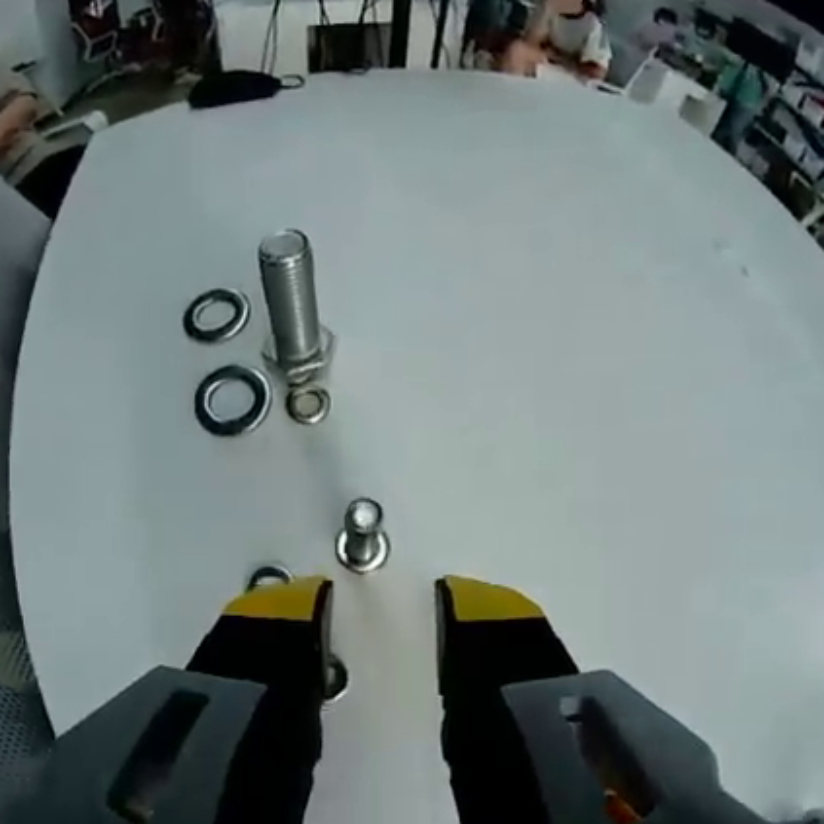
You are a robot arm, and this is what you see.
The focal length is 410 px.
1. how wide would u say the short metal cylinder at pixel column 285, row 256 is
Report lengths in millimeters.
18 millimeters
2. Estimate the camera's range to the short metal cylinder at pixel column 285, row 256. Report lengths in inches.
5.1 inches
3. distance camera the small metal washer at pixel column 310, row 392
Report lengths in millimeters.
182 millimeters
